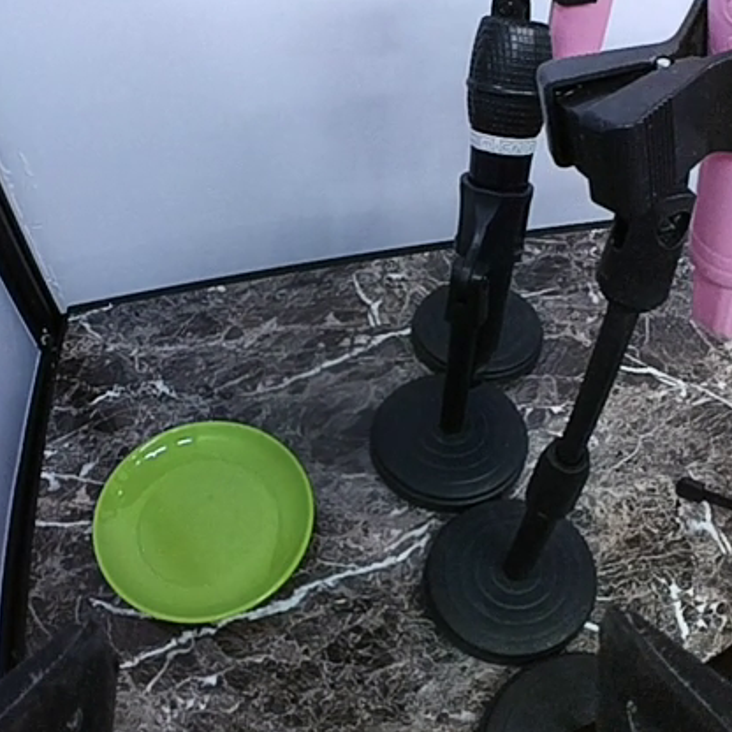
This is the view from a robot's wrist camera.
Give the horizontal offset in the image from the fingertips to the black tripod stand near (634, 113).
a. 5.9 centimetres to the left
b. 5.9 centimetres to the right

b

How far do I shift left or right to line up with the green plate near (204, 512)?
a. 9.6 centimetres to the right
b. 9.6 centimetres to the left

b

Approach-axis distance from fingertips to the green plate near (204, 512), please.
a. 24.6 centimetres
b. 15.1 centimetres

a

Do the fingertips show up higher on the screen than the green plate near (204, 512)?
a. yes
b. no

b

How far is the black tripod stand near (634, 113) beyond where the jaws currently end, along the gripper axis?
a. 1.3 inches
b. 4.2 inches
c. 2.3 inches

c

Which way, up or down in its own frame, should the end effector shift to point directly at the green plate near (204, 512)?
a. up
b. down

b

